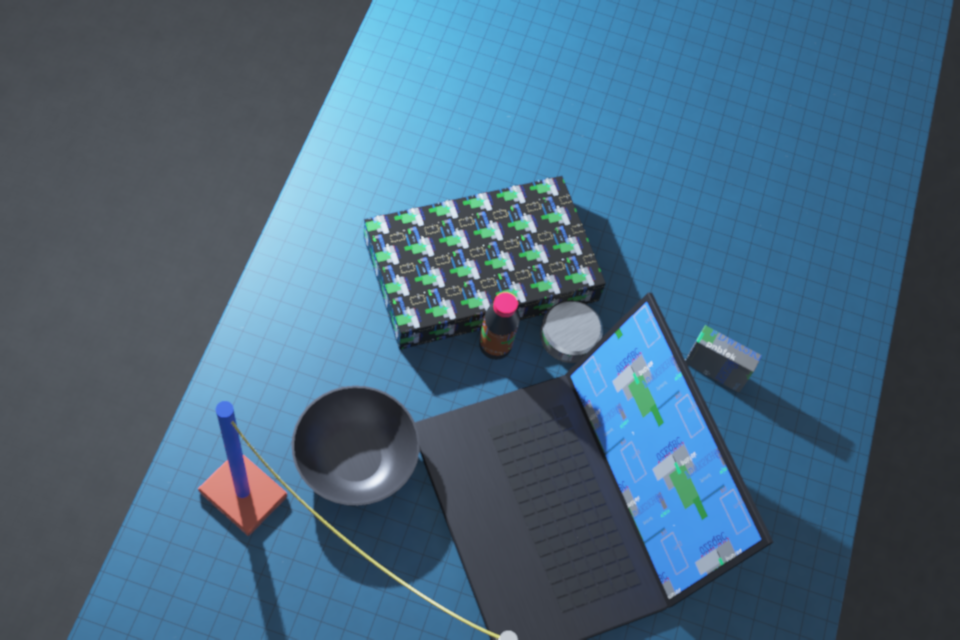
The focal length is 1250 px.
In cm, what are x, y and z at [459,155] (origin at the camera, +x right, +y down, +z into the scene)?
(-3.1, -25.0, 189.5)

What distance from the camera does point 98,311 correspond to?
8.548ft

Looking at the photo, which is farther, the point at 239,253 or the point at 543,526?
the point at 239,253

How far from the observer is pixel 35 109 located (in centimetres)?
281.4

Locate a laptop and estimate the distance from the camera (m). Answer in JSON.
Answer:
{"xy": [592, 490], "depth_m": 1.660}

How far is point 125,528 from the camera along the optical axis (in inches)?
62.57

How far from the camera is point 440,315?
170.7 cm

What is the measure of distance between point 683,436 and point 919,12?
1.006 m

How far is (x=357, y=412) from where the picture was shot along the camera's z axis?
1.672 metres

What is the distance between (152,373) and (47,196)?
493 mm

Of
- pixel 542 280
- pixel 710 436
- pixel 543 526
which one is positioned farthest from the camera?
pixel 542 280

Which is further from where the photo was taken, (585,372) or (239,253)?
(239,253)

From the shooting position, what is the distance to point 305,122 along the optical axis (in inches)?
112.95

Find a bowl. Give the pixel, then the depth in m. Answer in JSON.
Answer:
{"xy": [355, 445], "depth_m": 1.665}

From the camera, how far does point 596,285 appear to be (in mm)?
1753

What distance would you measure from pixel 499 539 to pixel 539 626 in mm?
122

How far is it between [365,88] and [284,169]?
91.1 cm

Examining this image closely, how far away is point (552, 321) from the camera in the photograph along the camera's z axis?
1743 millimetres

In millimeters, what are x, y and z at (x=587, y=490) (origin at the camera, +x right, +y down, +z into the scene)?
(143, 227, 1660)
